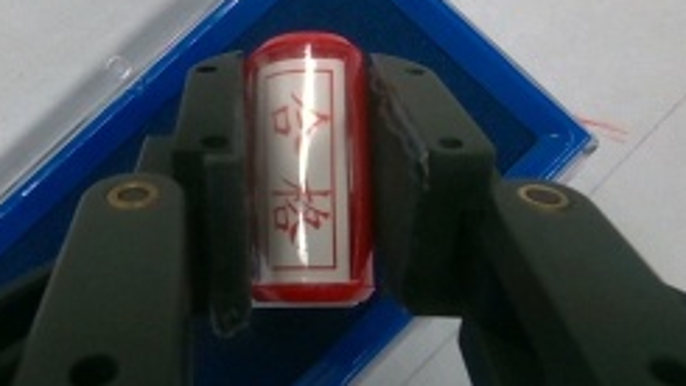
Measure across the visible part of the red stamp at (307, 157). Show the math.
Real span ≈ 4.7 cm
Opposite edges: (304, 31), (312, 305)
Apparent span = √((312 - 304)² + (305 - 31)²) = 274 px
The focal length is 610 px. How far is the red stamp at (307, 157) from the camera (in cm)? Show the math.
Depth = focal length × real span / apparent span = 610 × 4.7 / 274 = 10.5 cm
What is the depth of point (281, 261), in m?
0.101
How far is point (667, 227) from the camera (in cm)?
14.9
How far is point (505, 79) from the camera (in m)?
0.139
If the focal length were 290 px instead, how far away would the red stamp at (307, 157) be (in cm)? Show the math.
Depth = focal length × real span / apparent span = 290 × 4.7 / 274 = 5.0 cm
